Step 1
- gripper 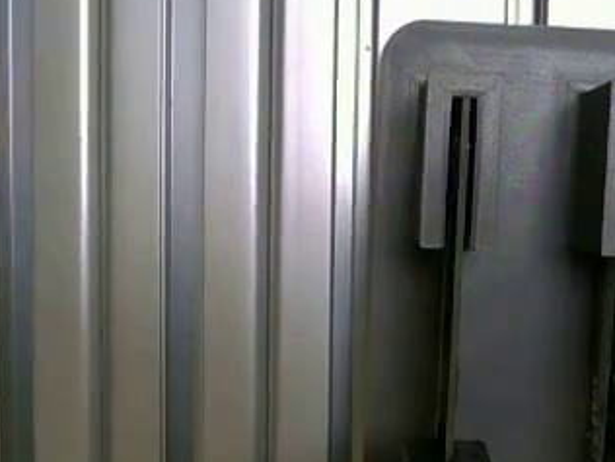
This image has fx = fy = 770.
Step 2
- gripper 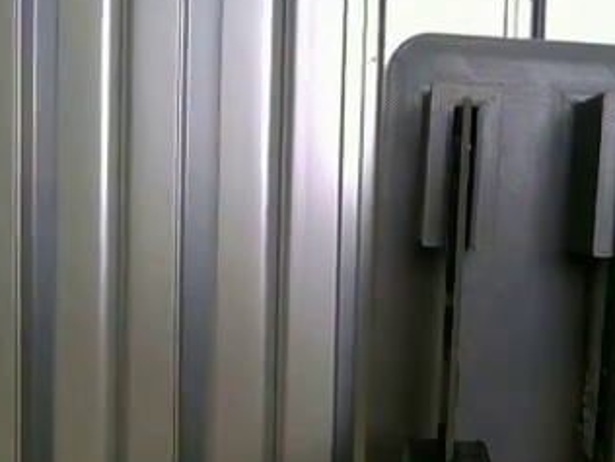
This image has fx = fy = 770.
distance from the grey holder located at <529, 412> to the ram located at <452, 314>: 34mm.
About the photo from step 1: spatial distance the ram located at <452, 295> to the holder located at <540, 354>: 26mm.
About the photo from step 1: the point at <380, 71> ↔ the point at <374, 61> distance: 6mm.
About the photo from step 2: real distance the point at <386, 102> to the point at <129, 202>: 68mm.
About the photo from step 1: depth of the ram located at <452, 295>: 165mm.
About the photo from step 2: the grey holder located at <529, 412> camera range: 181mm.
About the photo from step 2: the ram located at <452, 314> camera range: 172mm.
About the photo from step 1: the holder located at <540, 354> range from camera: 171mm.
